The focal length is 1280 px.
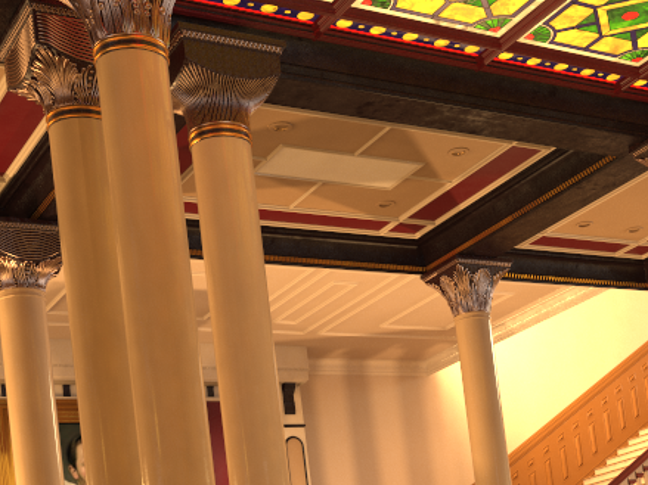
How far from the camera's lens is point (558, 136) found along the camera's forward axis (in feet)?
33.0

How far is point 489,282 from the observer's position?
12702mm

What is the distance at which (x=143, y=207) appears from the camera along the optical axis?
6.77 metres

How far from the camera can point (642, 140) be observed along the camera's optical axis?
10.3 meters

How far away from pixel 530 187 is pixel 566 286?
4096mm

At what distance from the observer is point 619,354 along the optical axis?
2019 centimetres

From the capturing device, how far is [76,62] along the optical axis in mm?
7690

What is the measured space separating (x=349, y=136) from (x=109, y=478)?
422 cm

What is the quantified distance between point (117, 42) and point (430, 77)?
9.31ft

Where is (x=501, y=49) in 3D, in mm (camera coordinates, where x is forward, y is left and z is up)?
(9188, -1185, 1282)

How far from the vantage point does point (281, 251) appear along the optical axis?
484 inches

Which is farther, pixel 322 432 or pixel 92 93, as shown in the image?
pixel 322 432

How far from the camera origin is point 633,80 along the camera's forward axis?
386 inches

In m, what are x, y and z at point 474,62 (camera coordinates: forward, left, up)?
(9.39, -1.03, 1.22)

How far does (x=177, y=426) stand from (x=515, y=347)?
13.3m

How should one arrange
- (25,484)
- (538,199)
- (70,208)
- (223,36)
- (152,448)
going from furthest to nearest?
(538,199)
(25,484)
(223,36)
(70,208)
(152,448)

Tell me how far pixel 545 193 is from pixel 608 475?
838 cm

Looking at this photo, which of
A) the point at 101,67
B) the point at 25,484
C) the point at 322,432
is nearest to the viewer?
the point at 101,67

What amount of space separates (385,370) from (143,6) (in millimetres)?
11439

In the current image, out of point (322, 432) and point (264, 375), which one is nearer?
point (264, 375)

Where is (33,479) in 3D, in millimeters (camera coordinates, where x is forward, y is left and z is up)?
(10122, 2203, -1808)

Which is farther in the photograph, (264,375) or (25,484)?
(25,484)

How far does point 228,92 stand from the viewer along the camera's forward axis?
818 cm
